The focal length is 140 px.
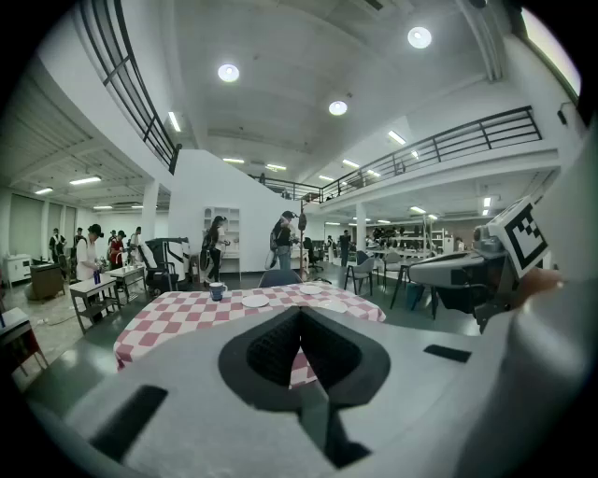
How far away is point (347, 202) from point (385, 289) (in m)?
3.53

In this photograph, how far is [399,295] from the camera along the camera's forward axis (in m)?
2.38

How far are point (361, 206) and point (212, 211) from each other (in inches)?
181.63

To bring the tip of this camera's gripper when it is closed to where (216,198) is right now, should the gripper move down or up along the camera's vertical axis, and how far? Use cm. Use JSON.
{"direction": "up", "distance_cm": 116.8}

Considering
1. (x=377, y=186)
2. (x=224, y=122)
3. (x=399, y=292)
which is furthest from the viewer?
(x=224, y=122)

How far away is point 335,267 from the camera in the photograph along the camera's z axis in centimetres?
529.9

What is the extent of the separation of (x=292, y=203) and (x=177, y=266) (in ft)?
13.34

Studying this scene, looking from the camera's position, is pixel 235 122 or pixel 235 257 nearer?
pixel 235 257

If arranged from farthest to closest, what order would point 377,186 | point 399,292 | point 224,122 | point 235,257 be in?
point 224,122, point 377,186, point 235,257, point 399,292

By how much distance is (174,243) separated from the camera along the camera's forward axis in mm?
2212

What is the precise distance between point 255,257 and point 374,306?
3.73m

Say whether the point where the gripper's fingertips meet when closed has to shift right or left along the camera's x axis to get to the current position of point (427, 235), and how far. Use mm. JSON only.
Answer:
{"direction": "right", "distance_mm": 3156}

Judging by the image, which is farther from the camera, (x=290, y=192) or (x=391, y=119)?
(x=290, y=192)

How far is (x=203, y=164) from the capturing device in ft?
10.91

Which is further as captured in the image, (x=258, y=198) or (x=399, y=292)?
(x=258, y=198)

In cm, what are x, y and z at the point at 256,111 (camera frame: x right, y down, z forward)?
(-165.7, -493.6, 423.8)

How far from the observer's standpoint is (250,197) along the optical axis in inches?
155.82

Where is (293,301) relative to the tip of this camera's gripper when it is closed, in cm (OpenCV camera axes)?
(-4.0, 31.0, 67.0)

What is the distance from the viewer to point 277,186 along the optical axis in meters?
6.25

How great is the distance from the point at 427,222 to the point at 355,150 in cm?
499.3

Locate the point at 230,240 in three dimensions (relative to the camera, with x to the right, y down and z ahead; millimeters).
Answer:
(-1886, 46, 3637)

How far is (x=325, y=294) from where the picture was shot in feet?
2.88

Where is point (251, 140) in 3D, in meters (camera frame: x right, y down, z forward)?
(-2.346, -4.866, 5.961)

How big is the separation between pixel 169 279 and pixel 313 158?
8215 millimetres

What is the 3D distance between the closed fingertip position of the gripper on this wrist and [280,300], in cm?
75.2

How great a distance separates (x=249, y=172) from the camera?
8217mm

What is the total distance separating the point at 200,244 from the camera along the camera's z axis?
3.27 meters
